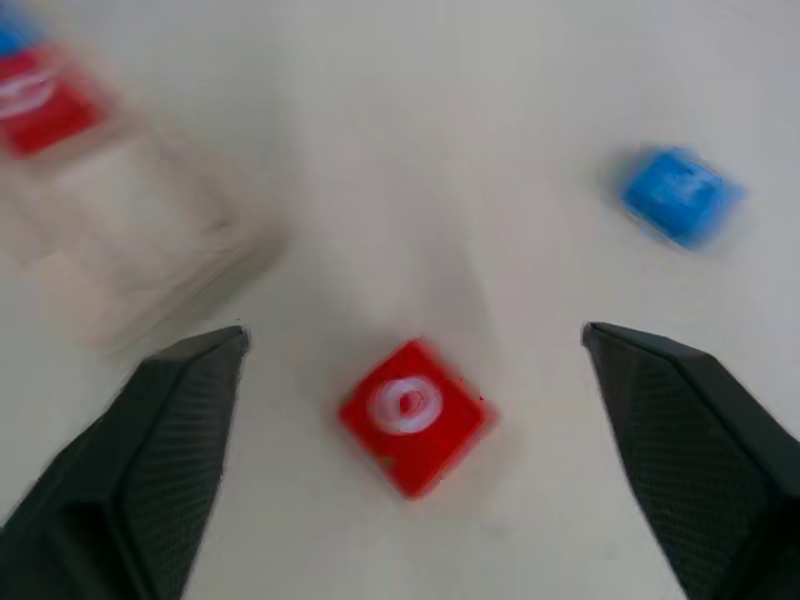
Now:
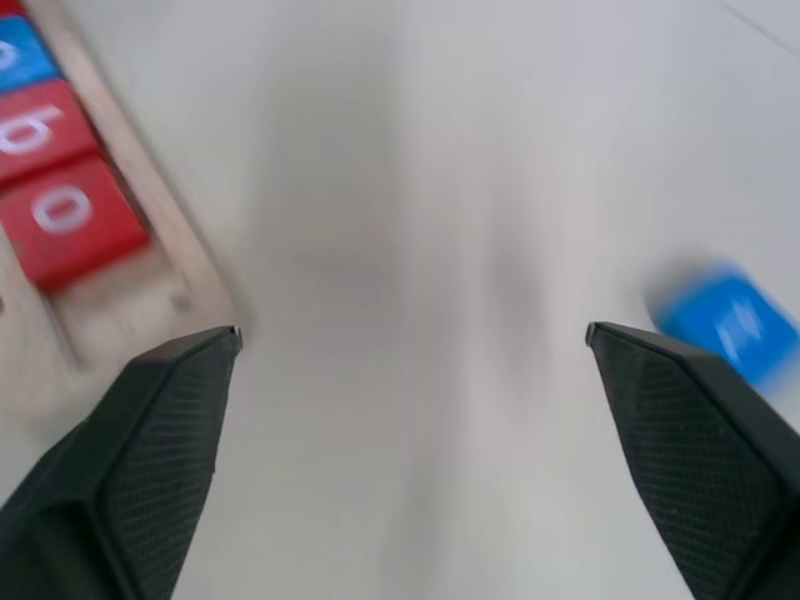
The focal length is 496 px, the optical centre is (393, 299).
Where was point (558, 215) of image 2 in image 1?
[475, 122]
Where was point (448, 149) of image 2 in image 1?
[369, 85]
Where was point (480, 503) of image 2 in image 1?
[475, 352]
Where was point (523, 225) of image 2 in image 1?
[449, 134]
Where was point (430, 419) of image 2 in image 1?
[414, 297]
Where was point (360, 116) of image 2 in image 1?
[284, 68]
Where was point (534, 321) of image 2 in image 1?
[479, 206]
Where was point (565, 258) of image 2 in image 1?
[491, 153]
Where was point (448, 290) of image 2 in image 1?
[400, 195]
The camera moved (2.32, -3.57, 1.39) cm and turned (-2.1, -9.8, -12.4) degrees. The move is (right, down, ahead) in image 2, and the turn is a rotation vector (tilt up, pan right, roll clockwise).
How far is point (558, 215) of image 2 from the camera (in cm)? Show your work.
Match in image 1: (475, 122)
Lens distortion: small
Without the rotation = (475, 122) rotated by (2.1, 9.8, 12.4) degrees = (608, 124)
Parallax in y = 124 - 215 = -91 px
Pixels from centre = 124 - 299 = -175 px
Depth = (focal length * move down - pixels from centre * move ahead) / parallax = (496 * (-3.57) - (-175) * 1.39) / (-91) = (-1770.72 - (-243.25)) / (-91) = -1527.47 / (-91) = 16.8 cm
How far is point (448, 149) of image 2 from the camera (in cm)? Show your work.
Match in image 1: (369, 85)
Lens distortion: small
Without the rotation = (369, 85) rotated by (2.1, 9.8, 12.4) degrees = (504, 69)
Parallax in y = 69 - 149 = -80 px
Pixels from centre = 69 - 299 = -230 px
Depth = (focal length * move down - pixels from centre * move ahead) / parallax = (496 * (-3.57) - (-230) * 1.39) / (-80) = (-1770.72 - (-319.7)) / (-80) = -1451.02 / (-80) = 18.1 cm
